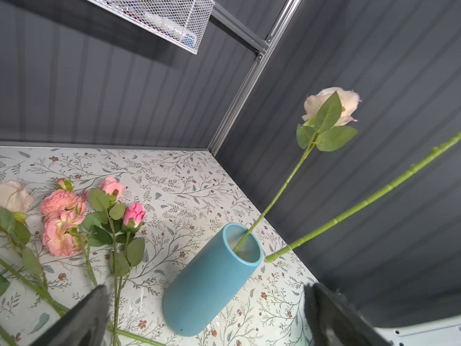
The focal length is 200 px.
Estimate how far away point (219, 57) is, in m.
0.70
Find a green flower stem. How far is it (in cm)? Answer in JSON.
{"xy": [310, 146], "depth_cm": 31.3}
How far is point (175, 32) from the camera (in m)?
0.47
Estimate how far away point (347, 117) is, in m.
0.31
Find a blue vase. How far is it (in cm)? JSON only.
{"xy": [217, 272], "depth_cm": 28.9}
